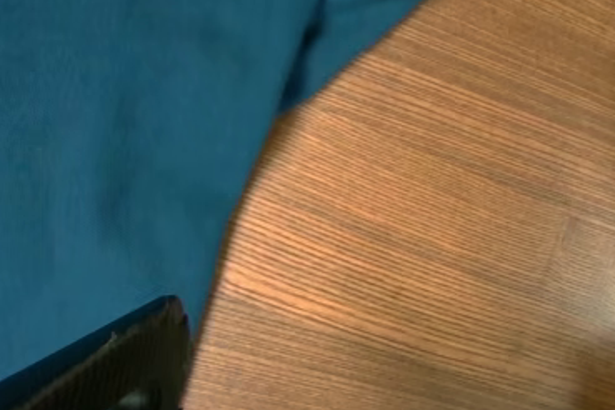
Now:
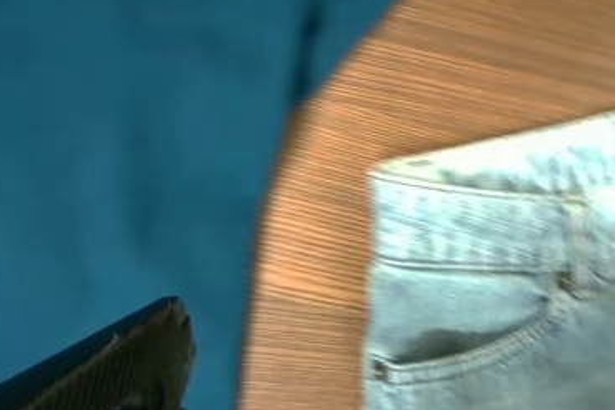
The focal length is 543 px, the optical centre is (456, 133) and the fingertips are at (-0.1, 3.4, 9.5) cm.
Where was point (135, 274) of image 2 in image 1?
[98, 260]
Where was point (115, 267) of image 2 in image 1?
[80, 248]
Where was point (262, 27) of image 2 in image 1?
[263, 27]
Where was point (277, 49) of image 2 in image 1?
[274, 50]
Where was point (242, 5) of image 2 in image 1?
[246, 3]
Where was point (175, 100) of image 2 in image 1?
[166, 87]
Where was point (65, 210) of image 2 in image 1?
[38, 186]
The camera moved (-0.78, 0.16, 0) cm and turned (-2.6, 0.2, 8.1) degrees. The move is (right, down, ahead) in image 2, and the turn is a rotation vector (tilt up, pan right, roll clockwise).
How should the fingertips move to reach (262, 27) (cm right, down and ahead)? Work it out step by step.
In image 1: (263, 27)
Lens distortion: small
Without the rotation = (263, 27) rotated by (2.6, -0.2, -8.1) degrees = (244, 30)
Disparity in x = 244 - 262 = -18 px
Pixels from centre = 244 - 456 = -212 px
Depth = (focal length × move right - pixels from centre × move ahead) / disparity = (543 × (-0.78) - (-212) × 0) / (-18) = (-423.54 - 0) / (-18) = -423.54 / (-18) = 23.5 cm
Right of the camera = (x - centre x) × depth / focal length = (262 - 456) × 23.5 / 543 = -8.4 cm
Down from the camera = (y - centre y) × depth / focal length = (27 - 133) × 23.5 / 543 = -4.6 cm
Offset = (right, down, depth) - fingertips = (-8.4, -4.6, 23.5) - (-0.1, 3.4, 9.5) = (-8.3, -8.0, 14.0) cm
Between the fingers? no
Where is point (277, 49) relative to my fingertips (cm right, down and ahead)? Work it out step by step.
In image 1: (274, 50)
Lens distortion: small
Without the rotation = (274, 50) rotated by (2.6, -0.2, -8.1) degrees = (259, 51)
Disparity in x = 259 - 277 = -18 px
Pixels from centre = 259 - 456 = -197 px
Depth = (focal length × move right - pixels from centre × move ahead) / disparity = (543 × (-0.78) - (-197) × 0) / (-18) = (-423.54 - 0) / (-18) = -423.54 / (-18) = 23.5 cm
Right of the camera = (x - centre x) × depth / focal length = (277 - 456) × 23.5 / 543 = -7.7 cm
Down from the camera = (y - centre y) × depth / focal length = (49 - 133) × 23.5 / 543 = -3.6 cm
Offset = (right, down, depth) - fingertips = (-7.7, -3.6, 23.5) - (-0.1, 3.4, 9.5) = (-7.6, -7.0, 14.0) cm
Between the fingers? no
